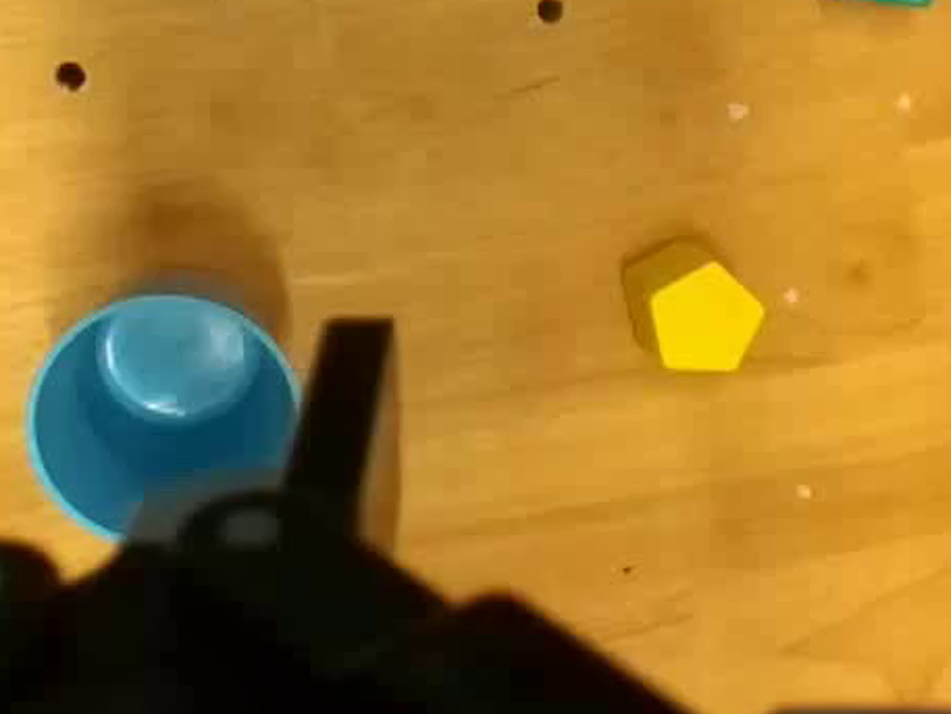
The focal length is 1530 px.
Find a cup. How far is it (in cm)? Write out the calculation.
Location: (127, 427)
Edge pixels: (32, 461), (281, 352)
Span in the image = √((281 − 32)² + (461 − 352)²) = 272 px
True span ≈ 9.0 cm
Distance from the camera = focal length × true span / span in the image = 1530 × 9.0 / 272 = 50.6 cm
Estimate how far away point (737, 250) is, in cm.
54.5
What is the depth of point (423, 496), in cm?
53.9
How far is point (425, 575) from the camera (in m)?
0.540
